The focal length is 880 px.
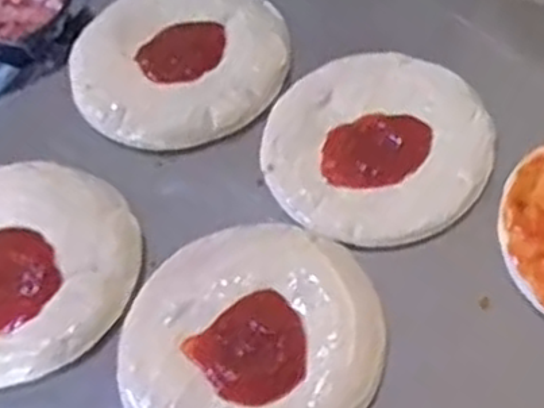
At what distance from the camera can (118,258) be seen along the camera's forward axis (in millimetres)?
768

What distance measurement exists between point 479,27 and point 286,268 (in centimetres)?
40.5

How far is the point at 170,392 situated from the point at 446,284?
0.966 ft

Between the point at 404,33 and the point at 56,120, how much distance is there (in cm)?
39.1

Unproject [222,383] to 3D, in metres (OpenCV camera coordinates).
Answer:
(-0.035, 0.134, 0.684)

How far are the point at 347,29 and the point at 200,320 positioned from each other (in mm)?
442

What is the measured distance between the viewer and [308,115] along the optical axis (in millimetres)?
824

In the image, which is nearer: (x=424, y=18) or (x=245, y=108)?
(x=245, y=108)

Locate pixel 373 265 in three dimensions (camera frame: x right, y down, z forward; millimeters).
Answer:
(97, 59, 839)

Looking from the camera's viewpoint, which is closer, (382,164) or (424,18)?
(382,164)

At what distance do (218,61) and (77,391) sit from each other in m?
0.340

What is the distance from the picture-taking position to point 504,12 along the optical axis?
927 millimetres

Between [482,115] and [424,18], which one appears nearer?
[482,115]

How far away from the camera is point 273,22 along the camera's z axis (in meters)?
0.891

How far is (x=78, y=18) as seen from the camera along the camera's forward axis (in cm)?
93.6

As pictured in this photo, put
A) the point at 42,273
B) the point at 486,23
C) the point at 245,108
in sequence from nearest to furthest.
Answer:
the point at 42,273, the point at 245,108, the point at 486,23

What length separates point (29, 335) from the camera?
74.1cm

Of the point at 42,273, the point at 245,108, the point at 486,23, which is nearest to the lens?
the point at 42,273

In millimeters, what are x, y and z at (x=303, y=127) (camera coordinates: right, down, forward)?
(29, -70, 818)

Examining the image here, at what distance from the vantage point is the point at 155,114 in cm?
84.7

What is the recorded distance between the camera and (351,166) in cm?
78.5

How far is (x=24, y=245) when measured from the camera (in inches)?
30.74

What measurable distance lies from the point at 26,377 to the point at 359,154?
0.323 m
